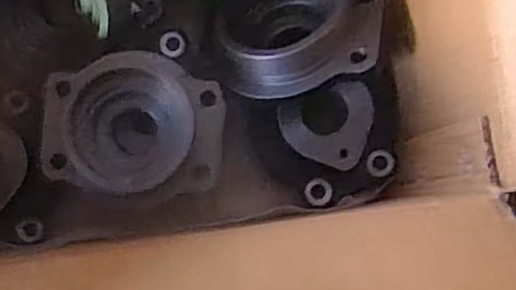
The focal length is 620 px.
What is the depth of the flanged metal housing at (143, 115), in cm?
42.0
